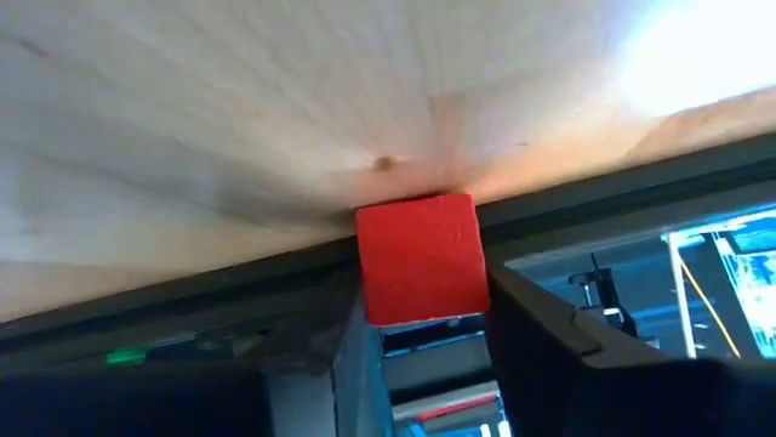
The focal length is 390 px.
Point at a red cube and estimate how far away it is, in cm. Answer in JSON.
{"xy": [421, 248], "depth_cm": 9.5}
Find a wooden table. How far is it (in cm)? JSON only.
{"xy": [243, 109], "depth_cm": 4.8}
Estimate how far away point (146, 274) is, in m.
0.130
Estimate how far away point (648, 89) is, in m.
0.065
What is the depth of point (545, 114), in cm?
6.7
